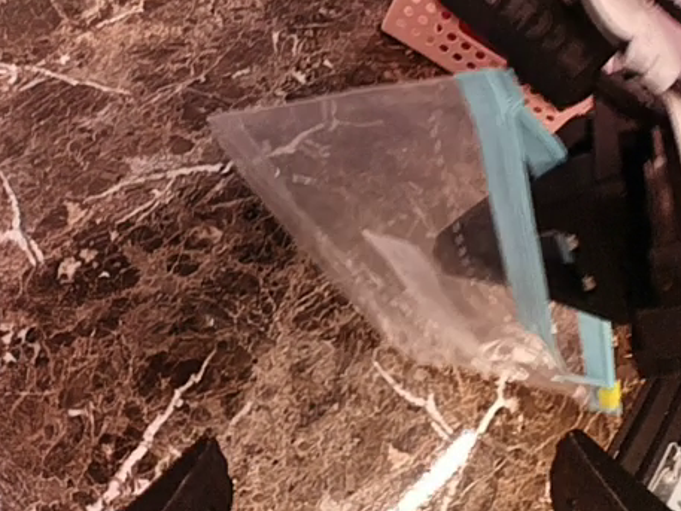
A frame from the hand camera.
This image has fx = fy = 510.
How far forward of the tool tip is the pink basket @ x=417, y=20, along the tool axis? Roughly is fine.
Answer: 39 cm
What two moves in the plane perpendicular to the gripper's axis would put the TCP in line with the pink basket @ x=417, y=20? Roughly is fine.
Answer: 3 cm to the right and 5 cm up
